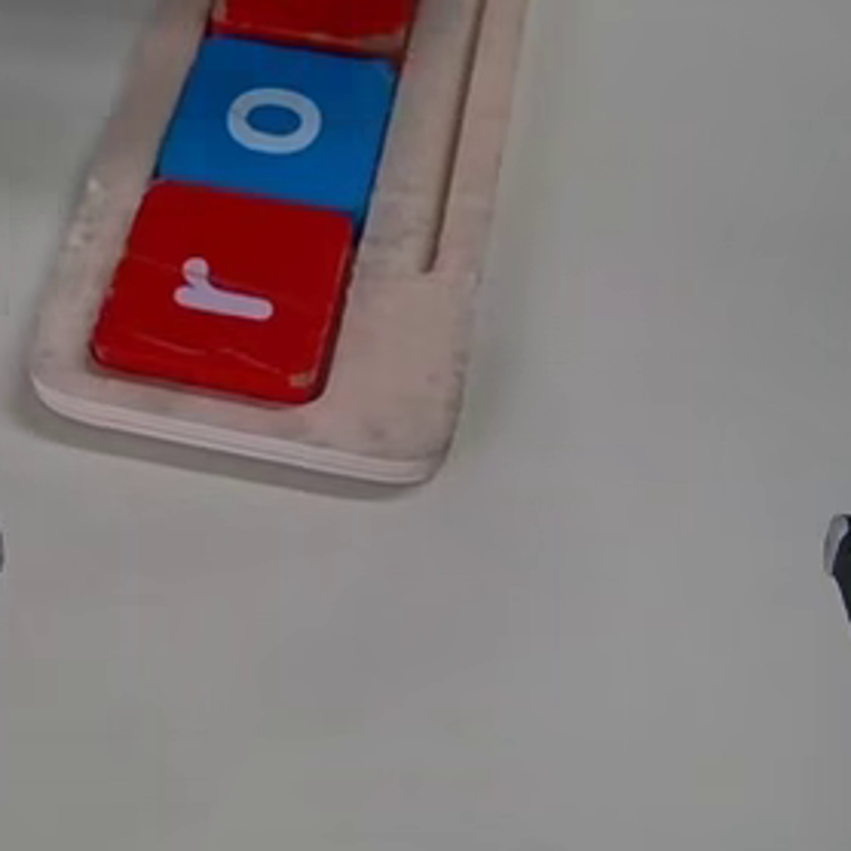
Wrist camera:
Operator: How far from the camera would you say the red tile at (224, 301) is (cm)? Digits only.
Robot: 16.4
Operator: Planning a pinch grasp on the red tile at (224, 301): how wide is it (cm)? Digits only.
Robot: 3.0
